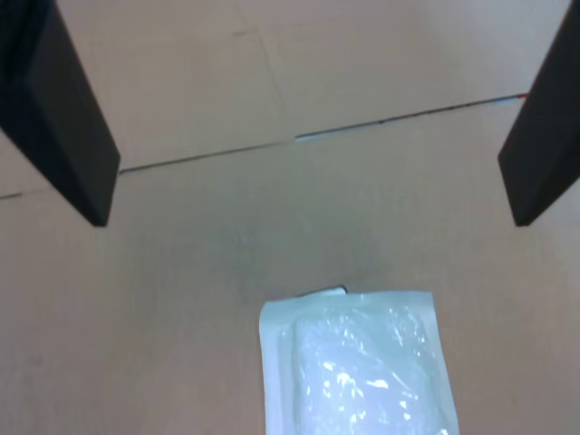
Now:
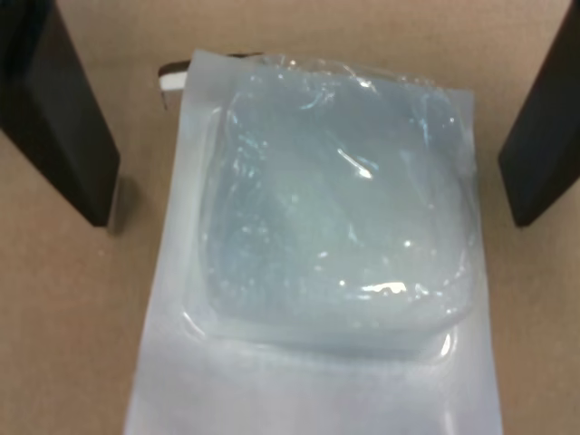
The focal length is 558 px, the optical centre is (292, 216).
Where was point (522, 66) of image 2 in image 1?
[510, 279]
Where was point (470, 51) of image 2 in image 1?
[475, 271]
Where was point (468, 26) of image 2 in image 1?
[472, 252]
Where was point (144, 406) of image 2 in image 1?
out of view
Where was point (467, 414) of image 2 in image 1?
out of view
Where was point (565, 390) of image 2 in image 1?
out of view
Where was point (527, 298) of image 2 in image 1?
out of view
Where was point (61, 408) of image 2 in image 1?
out of view
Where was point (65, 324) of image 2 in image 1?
out of view
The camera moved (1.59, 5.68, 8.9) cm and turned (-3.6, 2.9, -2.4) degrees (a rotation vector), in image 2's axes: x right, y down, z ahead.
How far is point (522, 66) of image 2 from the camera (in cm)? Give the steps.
Same point in image 1: (510, 279)
Lens distortion: small
Corrected for the turn = (510, 279) rotated by (3.6, -2.9, 2.4) degrees = (475, 251)
Shift in y = 251 − 66 = 185 px
Pixels from centre = 251 − 216 = 35 px
Depth = (focal length × move down − pixels from centre × move ahead) ÷ shift = (558 × 5.68 − 35 × 8.9) ÷ 185 = (3169.44 − 311.5) ÷ 185 = 2857.94 ÷ 185 = 15.4 cm
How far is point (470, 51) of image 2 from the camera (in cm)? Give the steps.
Same point in image 1: (475, 271)
Lens distortion: small
Corrected for the turn = (475, 271) rotated by (3.6, -2.9, 2.4) degrees = (442, 242)
Shift in y = 242 − 51 = 191 px
Pixels from centre = 242 − 216 = 26 px
Depth = (focal length × move down − pixels from centre × move ahead) ÷ shift = (558 × 5.68 − 26 × 8.9) ÷ 191 = (3169.44 − 231.4) ÷ 191 = 2938.04 ÷ 191 = 15.4 cm
